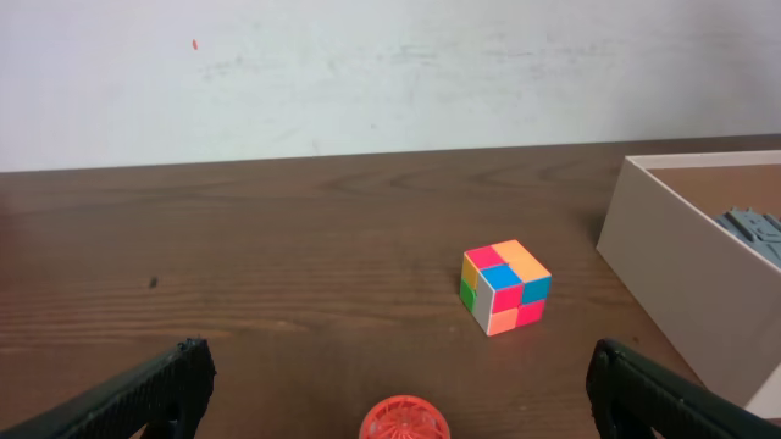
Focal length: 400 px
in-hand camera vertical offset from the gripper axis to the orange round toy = 5.2 inches down
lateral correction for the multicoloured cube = right
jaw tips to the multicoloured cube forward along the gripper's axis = 6.8 inches
